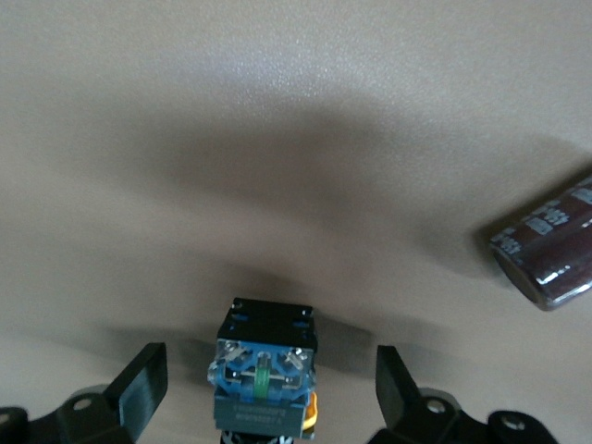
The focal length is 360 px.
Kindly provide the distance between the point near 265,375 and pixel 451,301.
7.7 centimeters
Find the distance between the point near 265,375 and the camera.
12.3 centimeters
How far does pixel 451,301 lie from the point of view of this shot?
14.1 centimeters
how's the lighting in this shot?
it's fairly dim and uneven, with soft dark shadows across the pale surface.
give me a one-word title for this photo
gripper
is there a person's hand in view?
no, there's no hand in view.
